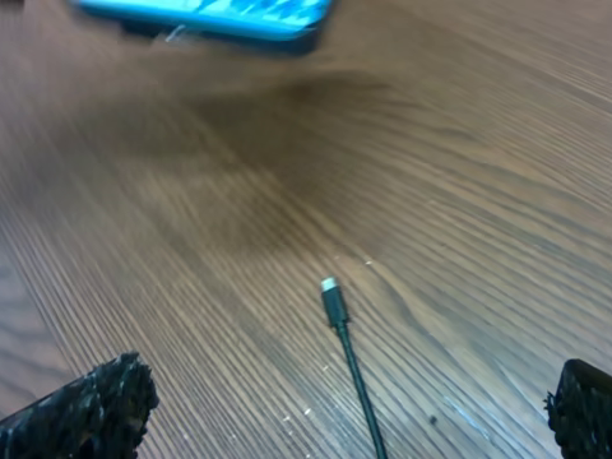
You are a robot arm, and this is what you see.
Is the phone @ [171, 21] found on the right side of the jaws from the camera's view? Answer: no
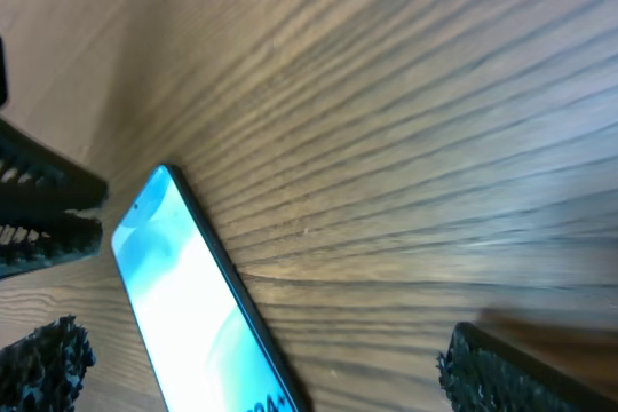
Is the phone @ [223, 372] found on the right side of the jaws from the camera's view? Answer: no
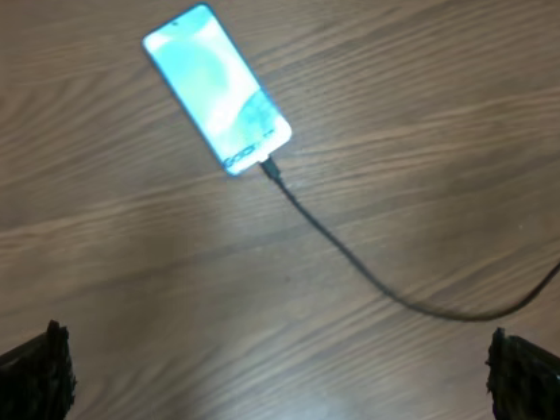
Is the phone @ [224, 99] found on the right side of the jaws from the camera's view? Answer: no
